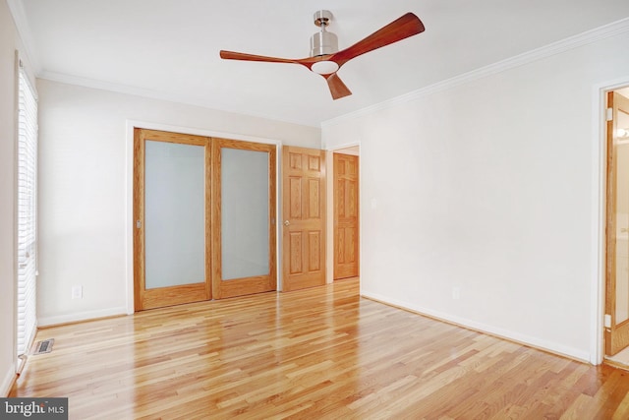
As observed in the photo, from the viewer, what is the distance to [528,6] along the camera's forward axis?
2.28 metres

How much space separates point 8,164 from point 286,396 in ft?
7.56

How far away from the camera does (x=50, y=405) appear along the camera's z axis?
6.68ft

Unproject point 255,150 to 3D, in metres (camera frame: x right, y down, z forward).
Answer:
(-0.83, -0.84, 4.76)

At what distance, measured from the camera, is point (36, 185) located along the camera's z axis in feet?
10.8

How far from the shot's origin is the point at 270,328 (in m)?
3.39

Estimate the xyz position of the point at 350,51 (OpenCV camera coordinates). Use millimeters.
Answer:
(231, -1018, 2182)

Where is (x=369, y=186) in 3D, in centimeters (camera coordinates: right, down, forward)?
(73, -32, 457)

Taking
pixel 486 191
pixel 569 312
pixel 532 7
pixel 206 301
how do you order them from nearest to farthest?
pixel 532 7, pixel 569 312, pixel 486 191, pixel 206 301

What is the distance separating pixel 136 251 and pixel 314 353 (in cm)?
243

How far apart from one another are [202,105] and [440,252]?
11.0 ft

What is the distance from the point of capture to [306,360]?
2650 millimetres

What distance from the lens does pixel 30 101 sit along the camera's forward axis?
303 centimetres

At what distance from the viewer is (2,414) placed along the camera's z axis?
1822 mm

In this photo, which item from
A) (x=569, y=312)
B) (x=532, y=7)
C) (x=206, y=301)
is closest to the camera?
(x=532, y=7)

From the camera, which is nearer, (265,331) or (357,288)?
(265,331)

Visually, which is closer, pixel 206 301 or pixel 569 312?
pixel 569 312

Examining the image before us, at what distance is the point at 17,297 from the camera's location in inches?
96.3

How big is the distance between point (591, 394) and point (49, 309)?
4.62m

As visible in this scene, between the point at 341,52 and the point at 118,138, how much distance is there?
2.84m

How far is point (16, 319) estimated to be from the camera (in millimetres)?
2406

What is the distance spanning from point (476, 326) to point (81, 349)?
3.60m

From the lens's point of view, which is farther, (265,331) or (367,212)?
(367,212)
